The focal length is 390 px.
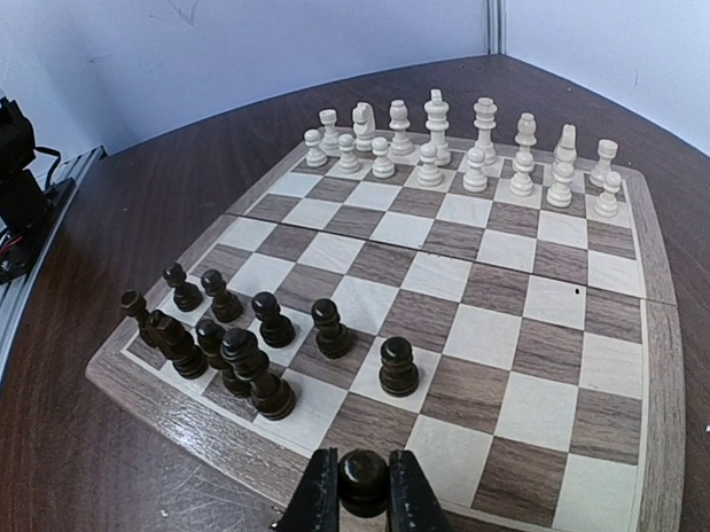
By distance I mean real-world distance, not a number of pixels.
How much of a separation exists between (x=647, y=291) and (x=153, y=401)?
0.830ft

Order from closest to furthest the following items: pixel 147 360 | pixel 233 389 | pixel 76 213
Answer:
1. pixel 233 389
2. pixel 147 360
3. pixel 76 213

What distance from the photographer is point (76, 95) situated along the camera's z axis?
0.468m

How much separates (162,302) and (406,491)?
186 mm

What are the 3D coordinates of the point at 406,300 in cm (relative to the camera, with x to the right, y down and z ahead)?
(2.5, 1.7, 18.5)

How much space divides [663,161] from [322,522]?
1.366 feet

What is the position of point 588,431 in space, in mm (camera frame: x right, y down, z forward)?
(91, 65, 123)

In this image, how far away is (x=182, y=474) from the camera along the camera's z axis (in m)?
0.156

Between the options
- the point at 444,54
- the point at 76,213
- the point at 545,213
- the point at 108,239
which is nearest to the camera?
the point at 545,213

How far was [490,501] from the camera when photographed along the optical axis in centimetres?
11.3

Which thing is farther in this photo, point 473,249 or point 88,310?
point 88,310

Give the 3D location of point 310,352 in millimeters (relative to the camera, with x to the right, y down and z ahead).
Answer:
(-20, 39, 171)

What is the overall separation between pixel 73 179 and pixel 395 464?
557 millimetres

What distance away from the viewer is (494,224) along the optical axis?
21.6 cm

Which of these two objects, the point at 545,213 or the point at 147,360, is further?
the point at 545,213

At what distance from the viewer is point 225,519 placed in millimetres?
139

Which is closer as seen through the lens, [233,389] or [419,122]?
[233,389]

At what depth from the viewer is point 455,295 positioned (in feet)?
0.601

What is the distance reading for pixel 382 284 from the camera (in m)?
0.194

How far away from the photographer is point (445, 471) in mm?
125

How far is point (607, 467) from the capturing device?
0.111 m

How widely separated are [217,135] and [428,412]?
42.6 cm

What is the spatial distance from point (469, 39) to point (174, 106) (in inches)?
20.36
